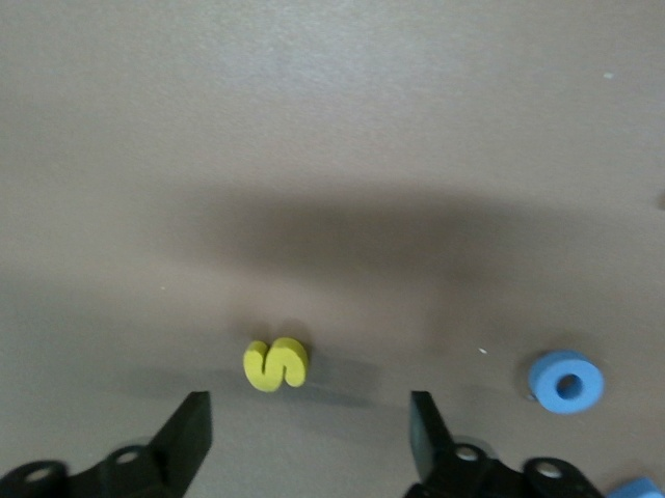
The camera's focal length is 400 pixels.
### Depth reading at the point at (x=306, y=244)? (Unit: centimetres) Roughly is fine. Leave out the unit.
15

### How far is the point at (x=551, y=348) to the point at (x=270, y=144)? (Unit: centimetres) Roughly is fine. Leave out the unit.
13

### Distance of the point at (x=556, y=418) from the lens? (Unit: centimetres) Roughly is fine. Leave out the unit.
17

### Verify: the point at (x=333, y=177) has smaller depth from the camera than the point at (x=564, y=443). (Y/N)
Y

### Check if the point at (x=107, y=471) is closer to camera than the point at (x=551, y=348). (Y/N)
Y

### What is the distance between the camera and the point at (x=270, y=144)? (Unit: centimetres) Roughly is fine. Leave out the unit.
14

